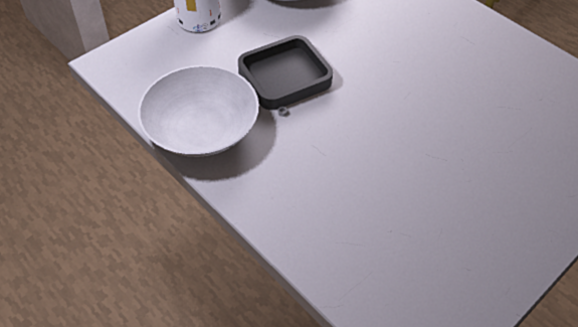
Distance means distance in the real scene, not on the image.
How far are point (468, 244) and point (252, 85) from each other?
375mm

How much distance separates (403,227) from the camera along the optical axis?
0.82 meters

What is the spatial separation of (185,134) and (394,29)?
0.40m

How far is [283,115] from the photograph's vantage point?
3.057ft

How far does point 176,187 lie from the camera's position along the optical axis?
1969 mm

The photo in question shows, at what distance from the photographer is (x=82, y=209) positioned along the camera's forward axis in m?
1.92

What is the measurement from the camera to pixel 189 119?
0.92m

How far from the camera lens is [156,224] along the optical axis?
1.89 metres

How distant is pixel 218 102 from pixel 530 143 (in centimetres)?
44.7

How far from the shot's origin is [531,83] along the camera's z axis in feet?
3.23

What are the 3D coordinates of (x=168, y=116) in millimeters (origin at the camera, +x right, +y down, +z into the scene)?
(-173, -68, 921)

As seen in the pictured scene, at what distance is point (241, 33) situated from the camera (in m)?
1.04

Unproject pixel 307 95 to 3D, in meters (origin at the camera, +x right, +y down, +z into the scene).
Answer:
(0.027, -0.101, 0.953)

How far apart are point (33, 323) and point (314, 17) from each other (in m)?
1.15

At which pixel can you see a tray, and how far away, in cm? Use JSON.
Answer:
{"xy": [285, 71], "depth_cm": 98.7}
